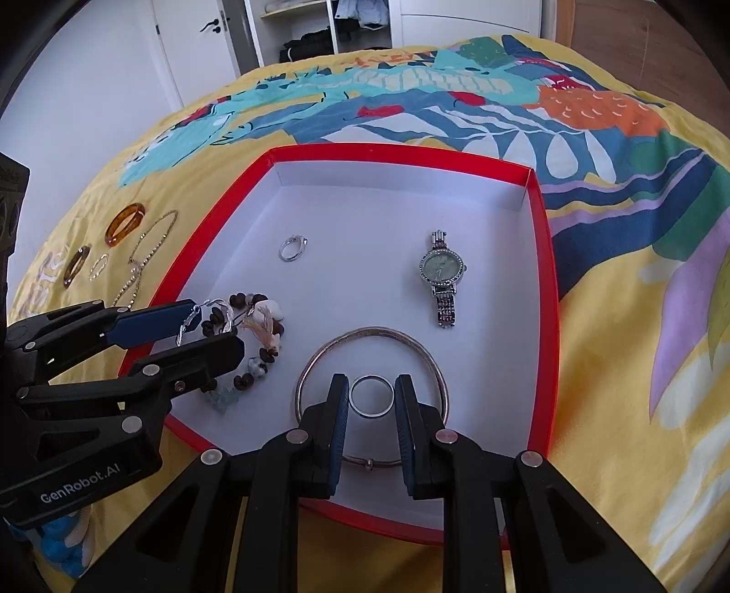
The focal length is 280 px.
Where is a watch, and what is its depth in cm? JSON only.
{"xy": [442, 268], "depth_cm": 14.8}
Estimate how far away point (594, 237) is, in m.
0.136
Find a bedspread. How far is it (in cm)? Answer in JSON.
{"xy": [414, 93], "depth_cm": 32.8}
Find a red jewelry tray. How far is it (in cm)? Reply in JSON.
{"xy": [368, 206], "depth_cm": 19.4}
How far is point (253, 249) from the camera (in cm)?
18.9
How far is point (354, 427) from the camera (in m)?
0.121
